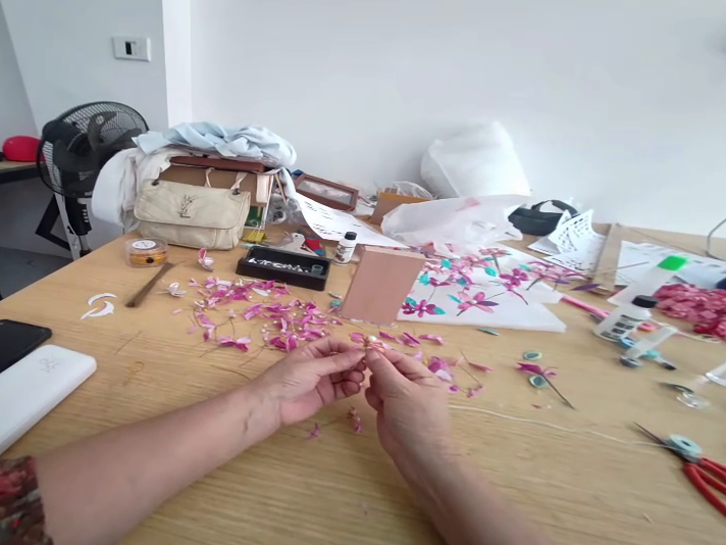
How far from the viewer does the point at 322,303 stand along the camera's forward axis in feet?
1.703

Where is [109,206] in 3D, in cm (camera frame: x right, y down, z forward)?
(-55.7, -19.5, 57.3)

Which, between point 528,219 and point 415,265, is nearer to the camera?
point 415,265

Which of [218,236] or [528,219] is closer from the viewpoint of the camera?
[218,236]

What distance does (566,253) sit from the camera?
103.2cm

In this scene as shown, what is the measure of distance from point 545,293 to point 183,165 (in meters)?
0.754

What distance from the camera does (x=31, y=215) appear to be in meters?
1.363

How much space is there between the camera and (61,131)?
616 millimetres

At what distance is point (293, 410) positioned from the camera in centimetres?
28.5

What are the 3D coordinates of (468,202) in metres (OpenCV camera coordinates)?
(0.231, -0.222, 0.850)

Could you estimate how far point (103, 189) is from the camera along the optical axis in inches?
22.00

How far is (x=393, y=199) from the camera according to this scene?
911 millimetres

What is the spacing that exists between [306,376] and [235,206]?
1.438 feet

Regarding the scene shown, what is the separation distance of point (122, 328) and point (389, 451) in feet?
1.103

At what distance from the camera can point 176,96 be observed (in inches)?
33.86

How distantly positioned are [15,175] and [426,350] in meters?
1.386

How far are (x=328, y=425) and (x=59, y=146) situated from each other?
0.998m

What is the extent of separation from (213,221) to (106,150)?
63.4cm

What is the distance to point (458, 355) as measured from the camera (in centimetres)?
49.9

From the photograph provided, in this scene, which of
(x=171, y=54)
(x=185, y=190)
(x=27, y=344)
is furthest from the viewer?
(x=171, y=54)

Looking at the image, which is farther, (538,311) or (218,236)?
(538,311)

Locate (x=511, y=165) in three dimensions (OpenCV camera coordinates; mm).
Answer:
(433, -445, 1155)

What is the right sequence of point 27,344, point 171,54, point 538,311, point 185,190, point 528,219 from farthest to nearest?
1. point 528,219
2. point 171,54
3. point 538,311
4. point 185,190
5. point 27,344
